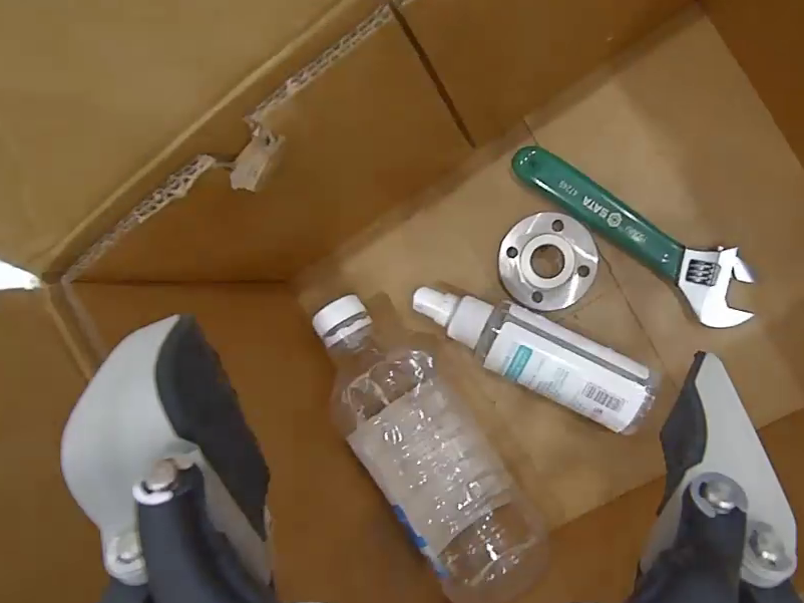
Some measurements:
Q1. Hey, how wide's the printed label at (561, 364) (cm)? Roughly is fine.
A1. 4 centimetres.

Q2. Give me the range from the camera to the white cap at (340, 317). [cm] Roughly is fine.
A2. 27 centimetres.

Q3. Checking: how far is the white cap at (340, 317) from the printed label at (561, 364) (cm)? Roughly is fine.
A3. 12 centimetres.

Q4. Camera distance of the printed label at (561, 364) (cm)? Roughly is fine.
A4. 25 centimetres.

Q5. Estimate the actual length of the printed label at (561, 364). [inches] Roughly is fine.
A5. 3 inches.

